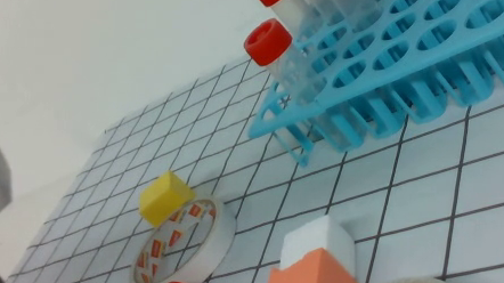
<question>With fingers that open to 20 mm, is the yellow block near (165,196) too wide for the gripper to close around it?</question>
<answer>yes</answer>
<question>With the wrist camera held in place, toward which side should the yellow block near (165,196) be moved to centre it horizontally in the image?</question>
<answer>right</answer>
